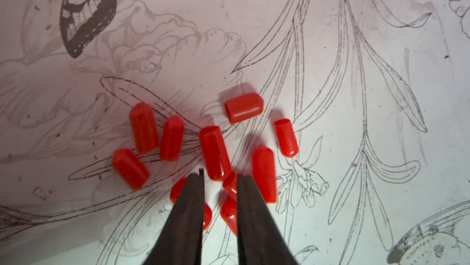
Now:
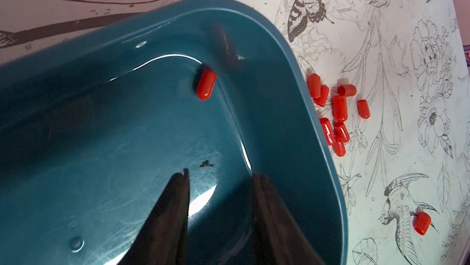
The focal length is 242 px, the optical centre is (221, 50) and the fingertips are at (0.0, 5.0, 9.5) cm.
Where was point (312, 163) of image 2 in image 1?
out of view
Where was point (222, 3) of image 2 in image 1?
out of view
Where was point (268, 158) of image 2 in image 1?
out of view
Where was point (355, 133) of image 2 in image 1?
[289, 175]
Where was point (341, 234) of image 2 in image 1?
out of view
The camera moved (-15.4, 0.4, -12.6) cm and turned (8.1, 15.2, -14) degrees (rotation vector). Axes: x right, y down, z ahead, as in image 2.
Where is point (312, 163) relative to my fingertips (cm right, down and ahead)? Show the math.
Match in image 1: out of view, so can't triangulate
Estimated depth ≈ 13.6 cm
Right of the camera ≈ 5.2 cm
Down from the camera ≈ 5.9 cm
Offset = (right, down, depth) − fingertips = (5.2, 5.9, 13.6) − (0.0, 5.0, 9.5) = (5.2, 0.9, 4.1) cm
Is that point where the fingertips would close? no
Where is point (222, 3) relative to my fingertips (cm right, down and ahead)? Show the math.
Match in image 1: out of view, so can't triangulate
Estimated depth ≈ 10.2 cm
Right of the camera = (x − centre x) × depth / focal length = (222 − 221) × 10.2 / 242 = 0.0 cm
Down from the camera = (y − centre y) × depth / focal length = (3 − 50) × 10.2 / 242 = -2.0 cm
Offset = (right, down, depth) − fingertips = (0.0, -2.0, 10.2) − (0.0, 5.0, 9.5) = (0.0, -7.0, 0.7) cm
Is that point where the fingertips would close? no
